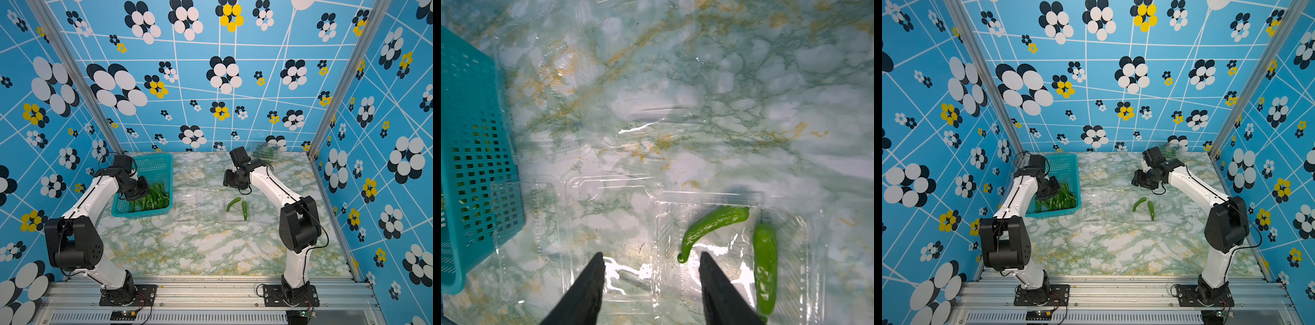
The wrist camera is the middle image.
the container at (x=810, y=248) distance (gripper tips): 7.4 in
